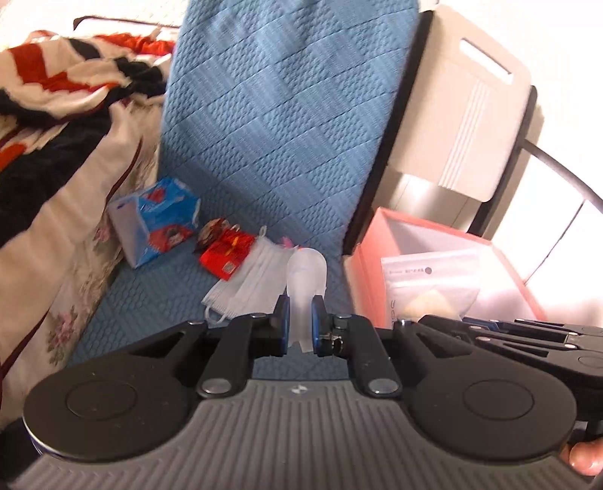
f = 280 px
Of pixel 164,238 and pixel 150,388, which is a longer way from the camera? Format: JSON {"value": "pixel 164,238"}
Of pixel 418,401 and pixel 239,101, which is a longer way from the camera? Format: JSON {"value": "pixel 239,101"}
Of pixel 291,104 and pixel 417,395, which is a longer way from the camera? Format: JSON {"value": "pixel 291,104"}
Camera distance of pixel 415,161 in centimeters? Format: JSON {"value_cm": 50.7}
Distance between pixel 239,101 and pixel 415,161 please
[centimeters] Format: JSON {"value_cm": 34.2}
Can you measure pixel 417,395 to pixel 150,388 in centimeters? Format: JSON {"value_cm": 6.3}
